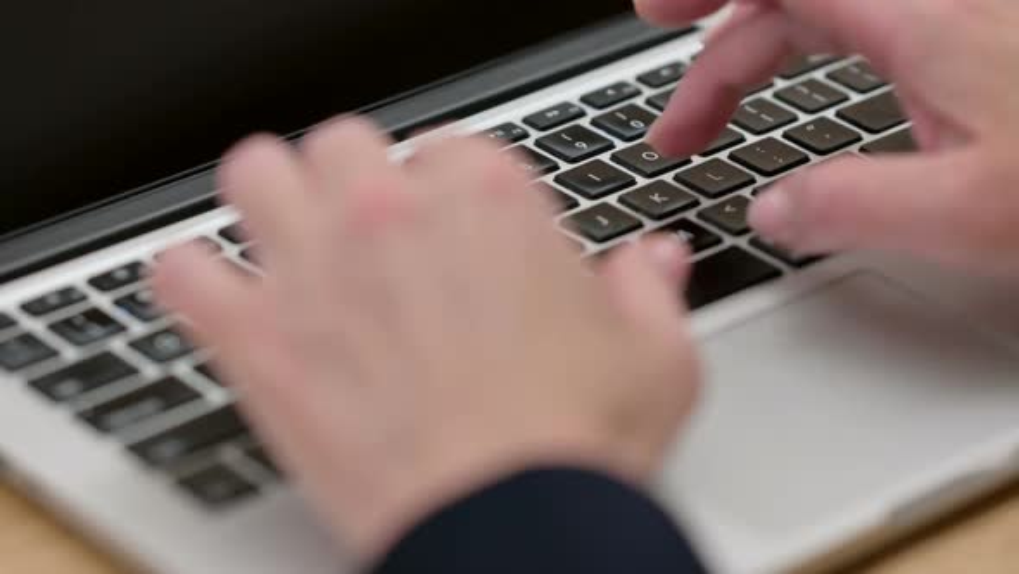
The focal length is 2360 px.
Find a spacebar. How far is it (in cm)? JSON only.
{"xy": [726, 275], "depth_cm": 64.3}
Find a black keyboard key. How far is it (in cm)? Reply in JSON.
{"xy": [139, 405], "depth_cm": 58.9}
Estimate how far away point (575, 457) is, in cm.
51.2
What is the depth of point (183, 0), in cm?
69.4
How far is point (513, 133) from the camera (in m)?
0.721
